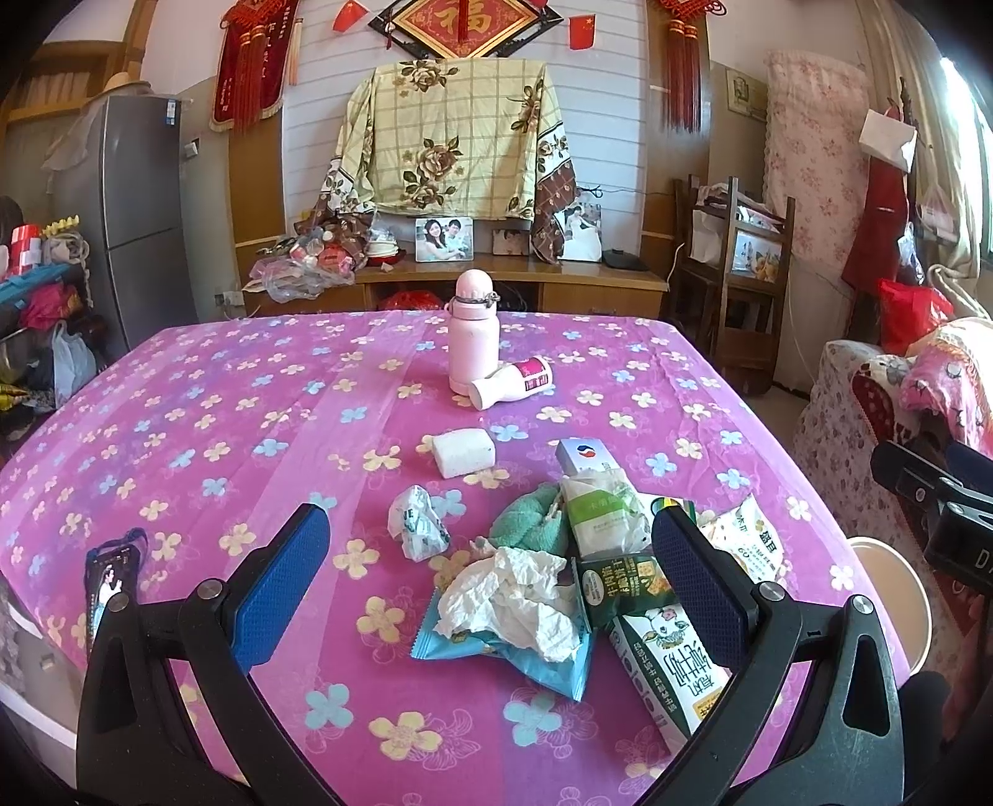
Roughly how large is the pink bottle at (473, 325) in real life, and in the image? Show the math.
Physical span ≈ 14.5 cm
Edge pixels: (471, 269), (475, 380)
Span in the image = √((475 − 471)² + (380 − 269)²) = 111 px
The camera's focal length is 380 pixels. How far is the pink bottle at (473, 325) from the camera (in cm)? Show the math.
Distance from the camera = focal length × physical span ÷ span in the image = 380 × 14.5 ÷ 111 = 49.6 cm
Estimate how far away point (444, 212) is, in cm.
150.2
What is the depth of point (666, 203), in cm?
152.9
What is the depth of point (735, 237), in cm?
118.1
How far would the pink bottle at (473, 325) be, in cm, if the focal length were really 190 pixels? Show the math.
Distance from the camera = focal length × physical span ÷ span in the image = 190 × 14.5 ÷ 111 = 24.8 cm
